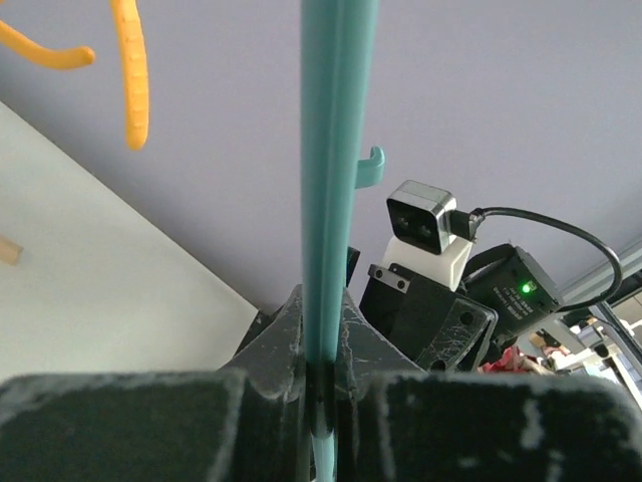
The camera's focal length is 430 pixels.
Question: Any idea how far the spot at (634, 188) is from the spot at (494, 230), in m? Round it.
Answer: Around 0.20 metres

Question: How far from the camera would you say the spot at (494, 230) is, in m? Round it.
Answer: Around 0.69 metres

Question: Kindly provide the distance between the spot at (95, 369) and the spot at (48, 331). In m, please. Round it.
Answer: Around 0.07 metres

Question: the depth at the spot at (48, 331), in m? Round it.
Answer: Around 0.51 metres

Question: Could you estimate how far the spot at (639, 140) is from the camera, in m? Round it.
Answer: Around 0.59 metres

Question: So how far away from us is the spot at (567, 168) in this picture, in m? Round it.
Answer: Around 0.63 metres

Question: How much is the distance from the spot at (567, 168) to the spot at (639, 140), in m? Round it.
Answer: Around 0.10 metres

